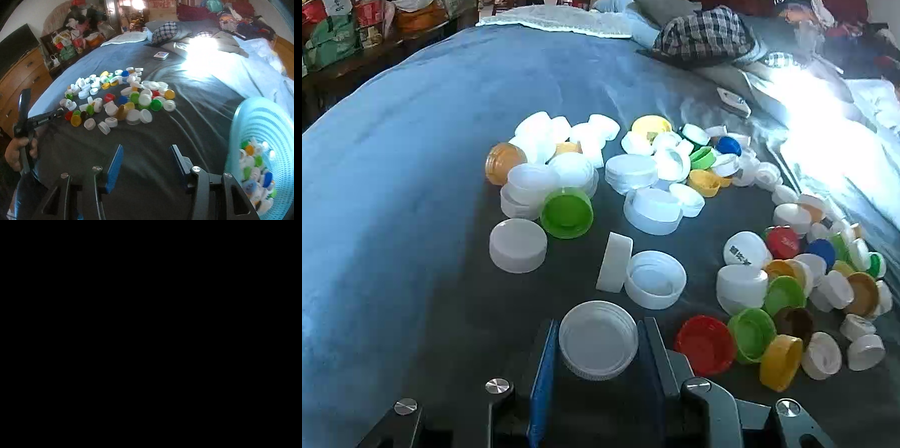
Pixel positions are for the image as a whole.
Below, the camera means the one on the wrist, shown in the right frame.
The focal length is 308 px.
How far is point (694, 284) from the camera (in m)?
0.174
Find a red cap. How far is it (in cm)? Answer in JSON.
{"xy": [704, 343], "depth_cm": 13.7}
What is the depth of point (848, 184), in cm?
42.5
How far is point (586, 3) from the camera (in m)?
1.233
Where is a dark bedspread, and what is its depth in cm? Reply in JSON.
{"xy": [393, 213], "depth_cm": 16.5}
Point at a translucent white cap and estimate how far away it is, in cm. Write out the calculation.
Position in the image: (598, 340)
Edges: (598, 300), (598, 381)
Apparent size = 381 - 300 = 81 px
Physical size ≈ 3.3 cm
Distance from the camera = focal length · physical size / apparent size = 308 · 3.3 / 81 = 12.5 cm
